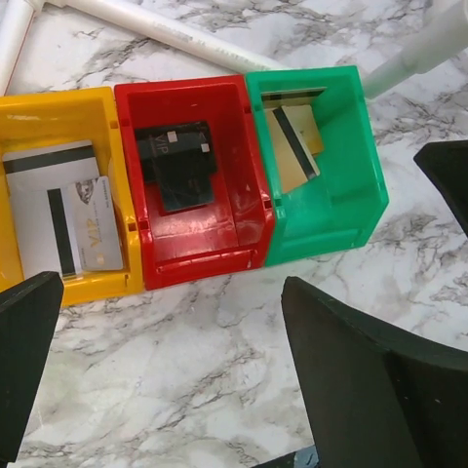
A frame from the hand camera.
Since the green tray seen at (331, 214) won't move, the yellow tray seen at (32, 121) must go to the right in the image to meet it.
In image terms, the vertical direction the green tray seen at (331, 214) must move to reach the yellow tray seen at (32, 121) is up.
